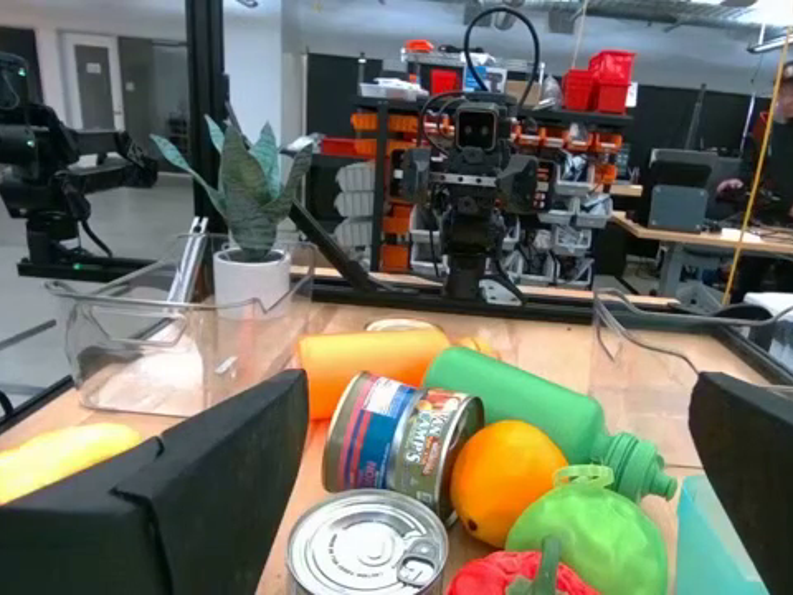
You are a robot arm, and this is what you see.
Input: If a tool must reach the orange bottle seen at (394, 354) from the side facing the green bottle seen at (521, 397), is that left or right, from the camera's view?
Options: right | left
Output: right
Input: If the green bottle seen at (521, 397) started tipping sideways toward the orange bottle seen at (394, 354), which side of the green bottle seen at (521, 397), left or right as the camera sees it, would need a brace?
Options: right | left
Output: left
